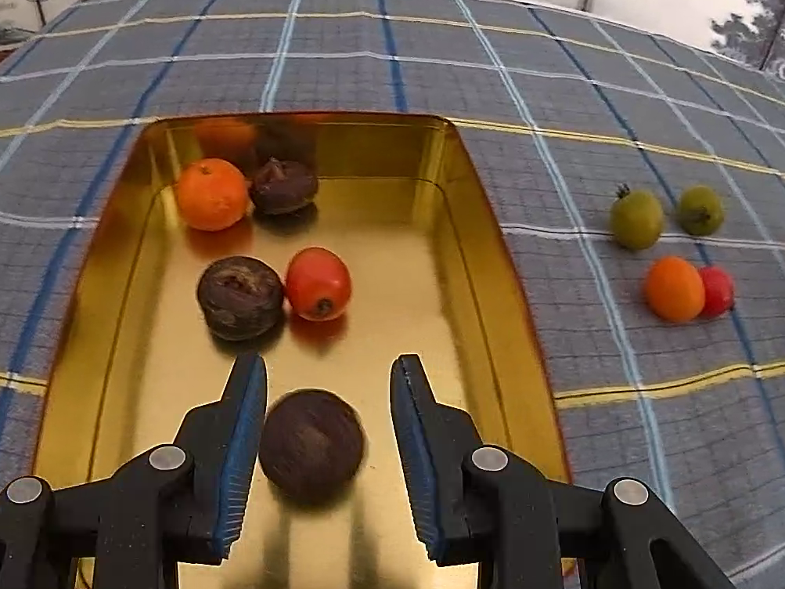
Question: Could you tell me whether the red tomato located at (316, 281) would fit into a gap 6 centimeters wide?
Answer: Yes.

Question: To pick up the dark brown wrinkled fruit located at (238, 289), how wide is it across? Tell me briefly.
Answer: 3.7 centimeters or so.

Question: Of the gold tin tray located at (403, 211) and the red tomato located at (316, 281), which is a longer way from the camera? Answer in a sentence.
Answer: The farther one is the gold tin tray.

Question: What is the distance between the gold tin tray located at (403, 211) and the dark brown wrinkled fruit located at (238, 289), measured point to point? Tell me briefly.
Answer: Just about 11.8 centimeters.

